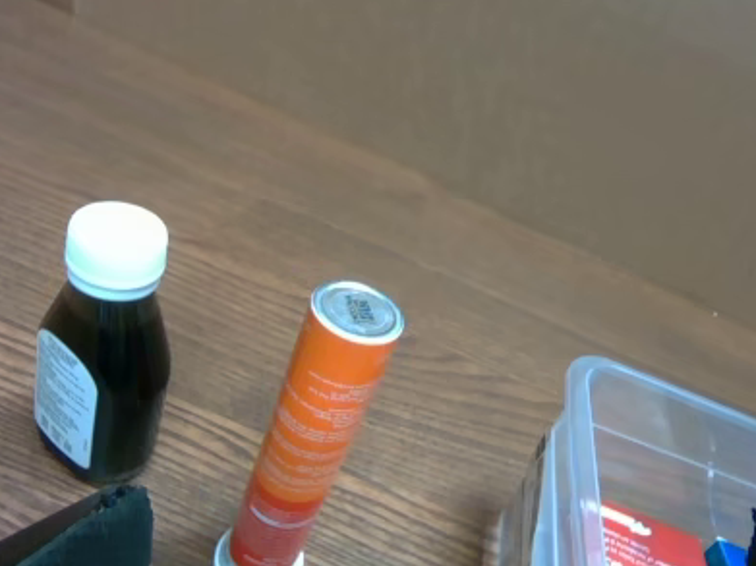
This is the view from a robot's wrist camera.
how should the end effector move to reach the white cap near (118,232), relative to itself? The move that takes the tool tip to the white cap near (118,232), in its own frame, is 108 mm to the left, 2 mm up and 123 mm forward.
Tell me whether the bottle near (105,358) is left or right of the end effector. The bottle near (105,358) is positioned to the gripper's left.
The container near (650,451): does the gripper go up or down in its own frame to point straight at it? For pointing at the container near (650,451), the required vertical shift in the gripper's frame is down.
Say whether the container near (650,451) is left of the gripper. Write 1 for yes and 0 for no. 0
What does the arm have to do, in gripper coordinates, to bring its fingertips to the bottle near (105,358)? Measured from the fingertips in the tool frame, the bottle near (105,358) lies 118 mm to the left, 40 mm down and 113 mm forward.
